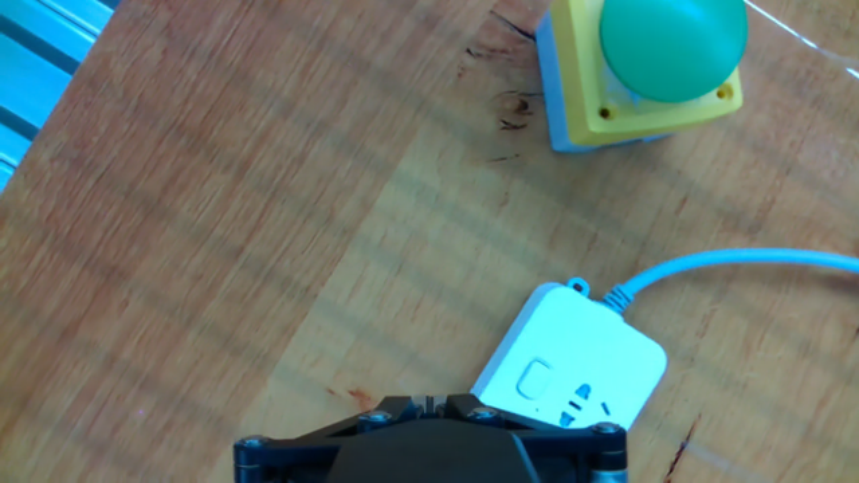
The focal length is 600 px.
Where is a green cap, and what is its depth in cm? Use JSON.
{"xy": [675, 40], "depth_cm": 24.5}
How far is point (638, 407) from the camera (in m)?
0.30
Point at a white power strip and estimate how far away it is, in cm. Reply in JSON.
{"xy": [573, 370], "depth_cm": 30.2}
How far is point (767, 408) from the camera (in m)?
0.34
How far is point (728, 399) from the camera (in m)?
0.34
